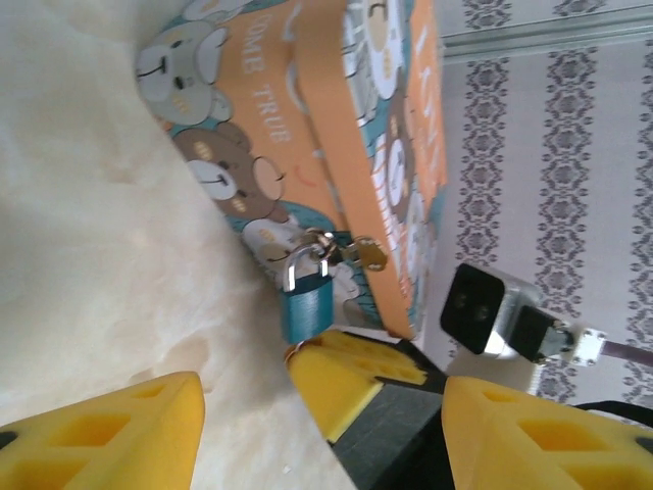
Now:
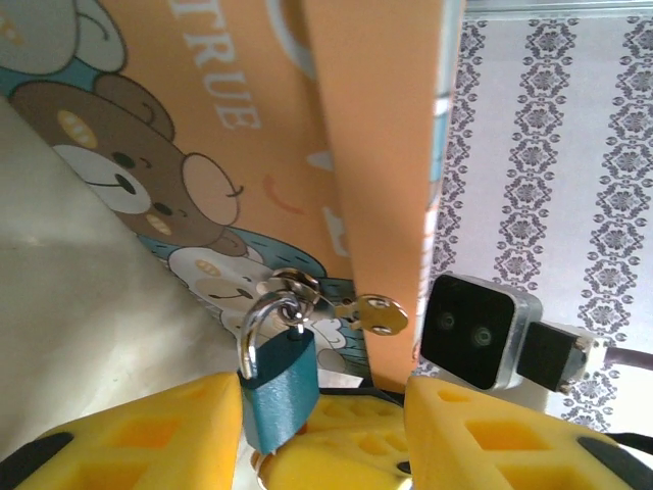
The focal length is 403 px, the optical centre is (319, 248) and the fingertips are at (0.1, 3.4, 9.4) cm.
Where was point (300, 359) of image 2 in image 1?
[322, 287]
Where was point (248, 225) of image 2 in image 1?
[288, 197]
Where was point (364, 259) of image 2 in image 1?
[352, 208]
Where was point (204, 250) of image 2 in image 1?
[264, 220]
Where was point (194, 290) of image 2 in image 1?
[257, 256]
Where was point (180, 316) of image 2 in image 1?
[248, 281]
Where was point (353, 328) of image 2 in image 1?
[357, 267]
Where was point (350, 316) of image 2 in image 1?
[353, 257]
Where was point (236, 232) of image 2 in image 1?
[282, 204]
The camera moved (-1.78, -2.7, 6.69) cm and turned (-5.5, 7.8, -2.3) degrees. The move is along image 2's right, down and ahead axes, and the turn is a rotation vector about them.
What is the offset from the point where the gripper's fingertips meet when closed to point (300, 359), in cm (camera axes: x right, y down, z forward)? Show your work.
Same point in image 1: (322, 287)
Lens distortion: small
Corrected for the turn = (322, 287) rotated by (5.5, -7.8, 2.3) degrees = (266, 247)
Shift in y = 247 - 359 = -112 px
Pixels from centre = 247 - 248 = -1 px
Depth = (focal length * move down - pixels from centre * move ahead) / shift = (403 * (-2.7) - (-1) * 6.69) / (-112) = (-1088.1 - (-6.69)) / (-112) = -1081.41 / (-112) = 9.7 cm
Right of the camera = (x - centre x) * depth / focal length = (300 - 319) * 9.7 / 403 = -0.5 cm
Down from the camera = (y - centre y) * depth / focal length = (359 - 248) * 9.7 / 403 = 2.7 cm
Offset = (right, down, depth) - fingertips = (-0.5, 2.7, 9.7) - (0.1, 3.4, 9.4) = (-0.6, -0.7, 0.3) cm
Would the fingertips close on that exact spot? maybe
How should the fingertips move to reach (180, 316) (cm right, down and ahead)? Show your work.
Same point in image 1: (248, 281)
Lens distortion: small
Corrected for the turn = (248, 281) rotated by (5.5, -7.8, 2.3) degrees = (189, 239)
Shift in y = 239 - 316 = -77 px
Pixels from centre = 239 - 248 = -9 px
Depth = (focal length * move down - pixels from centre * move ahead) / shift = (403 * (-2.7) - (-9) * 6.69) / (-77) = (-1088.1 - (-60.21)) / (-77) = -1027.89 / (-77) = 13.3 cm
Right of the camera = (x - centre x) * depth / focal length = (180 - 319) * 13.3 / 403 = -4.6 cm
Down from the camera = (y - centre y) * depth / focal length = (316 - 248) * 13.3 / 403 = 2.2 cm
Offset = (right, down, depth) - fingertips = (-4.6, 2.2, 13.3) - (0.1, 3.4, 9.4) = (-4.7, -1.2, 3.9) cm
Would the fingertips close on that exact spot? no
